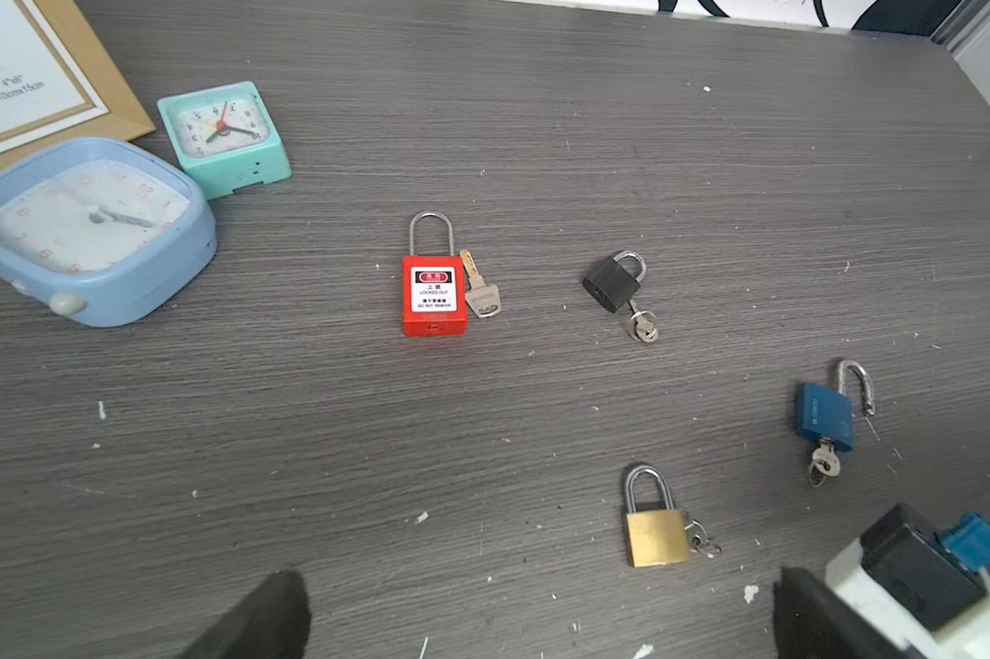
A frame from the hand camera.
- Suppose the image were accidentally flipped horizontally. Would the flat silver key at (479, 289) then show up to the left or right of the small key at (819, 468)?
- right
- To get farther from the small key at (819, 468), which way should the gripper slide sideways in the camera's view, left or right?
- left
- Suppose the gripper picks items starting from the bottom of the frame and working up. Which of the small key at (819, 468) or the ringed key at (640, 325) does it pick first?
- the small key
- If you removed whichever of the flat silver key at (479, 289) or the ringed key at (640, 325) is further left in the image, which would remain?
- the ringed key
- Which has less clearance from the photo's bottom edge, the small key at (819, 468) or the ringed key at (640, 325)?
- the small key
